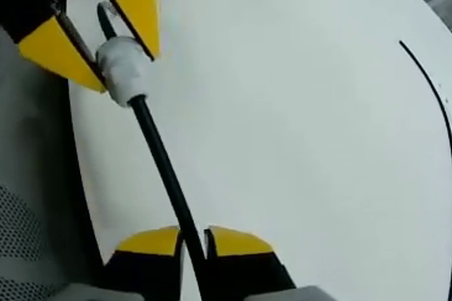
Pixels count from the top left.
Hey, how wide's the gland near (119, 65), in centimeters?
2.2 cm.
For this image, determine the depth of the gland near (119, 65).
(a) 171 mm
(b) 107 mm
(b) 107 mm
